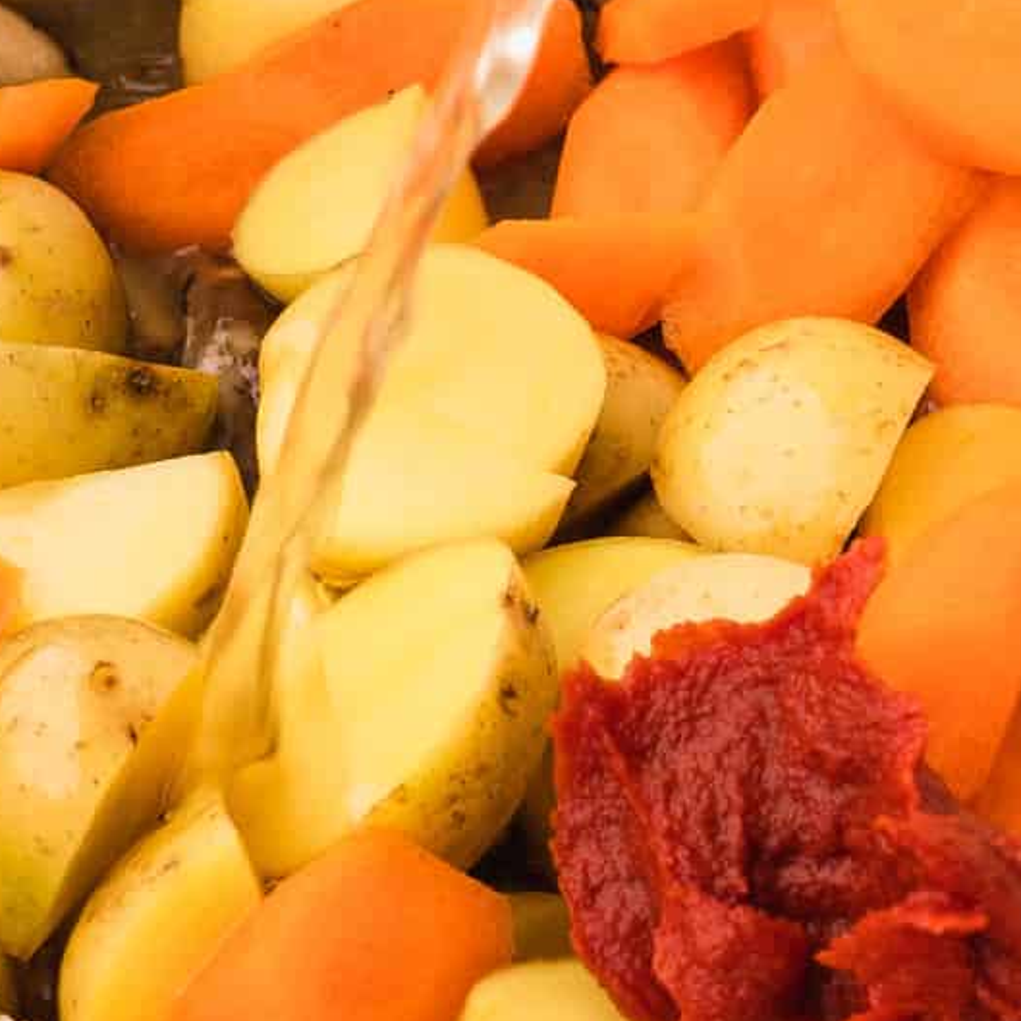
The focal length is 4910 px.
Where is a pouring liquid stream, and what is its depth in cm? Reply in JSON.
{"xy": [458, 122], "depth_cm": 42.6}
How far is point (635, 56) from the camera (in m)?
0.51
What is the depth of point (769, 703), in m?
0.41
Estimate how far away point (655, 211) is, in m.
0.50
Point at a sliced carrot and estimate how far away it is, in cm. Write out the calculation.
Position in the image: (288, 109)
Edges: (53, 178), (579, 18)
Apparent size = sqrt((579 - 53)**2 + (178 - 18)**2) = 550 px
Physical size ~ 5.7 cm
Depth = focal length * physical size / apparent size = 4910 * 5.7 / 550 = 50.9 cm
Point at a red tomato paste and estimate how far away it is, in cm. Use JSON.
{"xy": [937, 989], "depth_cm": 38.7}
